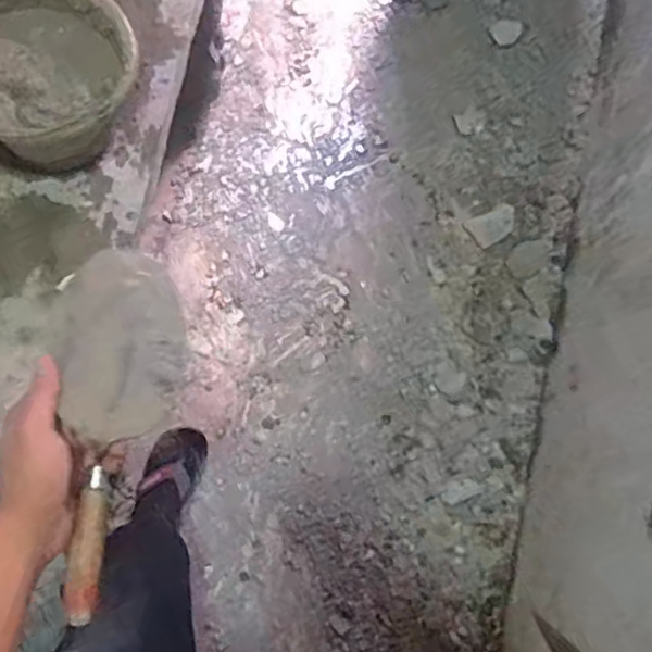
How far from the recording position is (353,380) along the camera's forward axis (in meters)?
1.51

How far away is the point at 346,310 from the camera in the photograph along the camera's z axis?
156.6cm

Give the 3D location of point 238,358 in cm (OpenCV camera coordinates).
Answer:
(-19.9, 6.9, 147.9)

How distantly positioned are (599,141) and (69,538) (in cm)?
152.5

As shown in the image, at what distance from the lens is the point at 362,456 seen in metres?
1.45

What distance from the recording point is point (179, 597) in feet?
2.51

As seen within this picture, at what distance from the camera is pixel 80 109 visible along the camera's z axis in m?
0.85

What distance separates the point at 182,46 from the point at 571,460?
3.128ft

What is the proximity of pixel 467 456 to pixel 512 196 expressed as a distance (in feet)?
2.07

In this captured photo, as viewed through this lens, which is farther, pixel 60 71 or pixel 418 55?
pixel 418 55

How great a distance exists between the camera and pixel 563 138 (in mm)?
1745

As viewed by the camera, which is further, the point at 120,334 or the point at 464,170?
the point at 464,170

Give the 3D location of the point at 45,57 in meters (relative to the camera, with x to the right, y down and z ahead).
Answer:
(-0.375, -0.359, 0.850)

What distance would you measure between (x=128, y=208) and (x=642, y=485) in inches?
33.09

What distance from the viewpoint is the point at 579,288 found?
60.77 inches

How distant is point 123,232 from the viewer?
936 mm

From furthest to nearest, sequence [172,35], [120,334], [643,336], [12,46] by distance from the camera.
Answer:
[643,336]
[172,35]
[12,46]
[120,334]

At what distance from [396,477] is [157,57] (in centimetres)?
93.4

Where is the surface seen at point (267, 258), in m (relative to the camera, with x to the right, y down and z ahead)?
(-0.145, -0.160, 1.582)

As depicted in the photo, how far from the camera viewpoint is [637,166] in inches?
56.36

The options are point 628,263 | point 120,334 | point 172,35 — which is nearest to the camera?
point 120,334

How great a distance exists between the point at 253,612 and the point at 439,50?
1.42 metres
